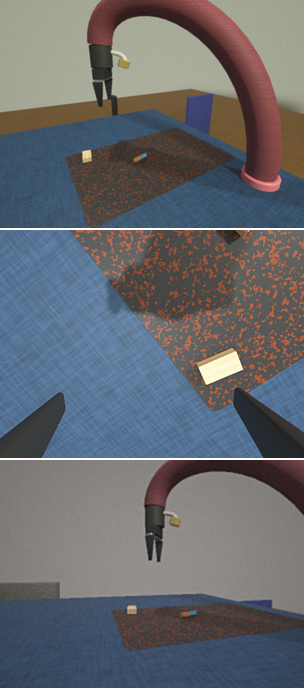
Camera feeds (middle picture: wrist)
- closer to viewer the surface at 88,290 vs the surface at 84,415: the surface at 88,290
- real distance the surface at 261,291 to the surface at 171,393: 0.167 metres
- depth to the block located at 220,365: 0.284 metres
